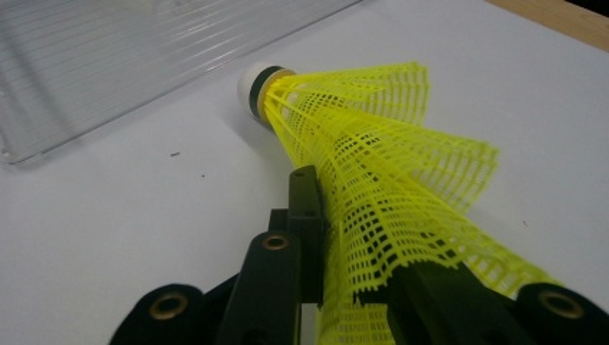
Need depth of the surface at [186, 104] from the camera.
16.4 centimeters
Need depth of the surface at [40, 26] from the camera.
19.9 centimeters
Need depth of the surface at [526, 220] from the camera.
13.1 centimeters
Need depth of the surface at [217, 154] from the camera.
14.7 centimeters
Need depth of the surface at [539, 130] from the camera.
16.0 centimeters
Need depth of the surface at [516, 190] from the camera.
14.0 centimeters
